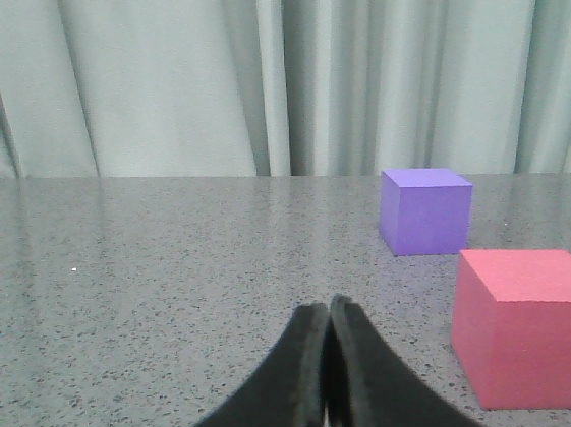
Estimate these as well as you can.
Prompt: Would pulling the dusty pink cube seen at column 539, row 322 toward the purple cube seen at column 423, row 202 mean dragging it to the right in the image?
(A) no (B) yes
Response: A

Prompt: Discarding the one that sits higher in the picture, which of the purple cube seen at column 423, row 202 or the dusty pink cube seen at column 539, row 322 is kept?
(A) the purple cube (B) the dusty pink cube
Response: B

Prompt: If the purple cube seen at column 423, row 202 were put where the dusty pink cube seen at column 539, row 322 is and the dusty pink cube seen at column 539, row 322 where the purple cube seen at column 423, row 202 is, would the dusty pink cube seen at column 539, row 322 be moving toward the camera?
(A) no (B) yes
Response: A

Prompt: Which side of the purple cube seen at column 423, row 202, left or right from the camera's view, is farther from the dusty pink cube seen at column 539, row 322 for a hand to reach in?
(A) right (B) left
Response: B

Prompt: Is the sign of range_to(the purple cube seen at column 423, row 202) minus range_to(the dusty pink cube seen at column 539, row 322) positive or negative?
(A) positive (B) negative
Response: A

